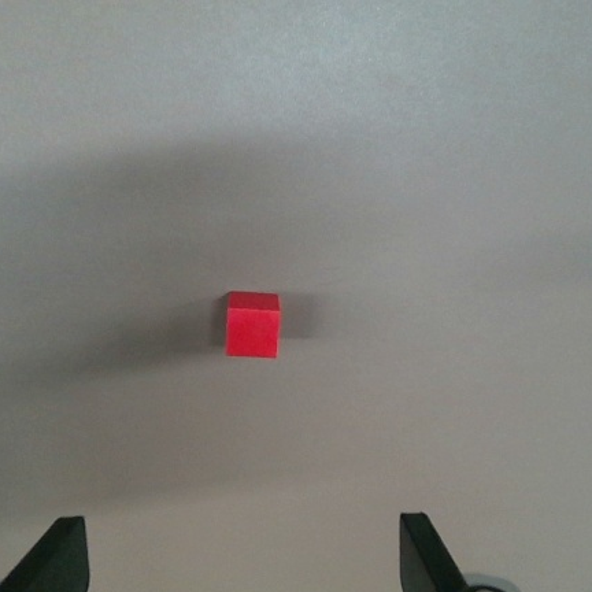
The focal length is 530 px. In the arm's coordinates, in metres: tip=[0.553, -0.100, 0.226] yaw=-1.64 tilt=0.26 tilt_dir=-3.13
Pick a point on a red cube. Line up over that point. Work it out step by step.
Red cube: pixel (254, 324)
Where the gripper would land: (253, 310)
Gap right in the picture ≈ 0.000 m
Gap up in the picture ≈ -0.009 m
Picture right, in the arm's axes = (cos(yaw), sin(yaw)) = (cos(-1.64), sin(-1.64)) = (-0.069, -0.998)
Picture up, in the arm's axes = (-sin(yaw), cos(yaw)) = (0.998, -0.069)
Move = gap right × picture right + gap up × picture up = 0.000 × (-0.069, -0.998) + (-0.009) × (0.998, -0.069) = (-0.009, 0.001) m
Target = tip + move = (0.553, -0.100) + (-0.009, 0.001) = (0.544, -0.099) m
Distance to move = √((-0.009)² + 0.001²) = 0.009 m
Lined up to begin with (within 0.02 m)? 0.009 < 0.02, so yes
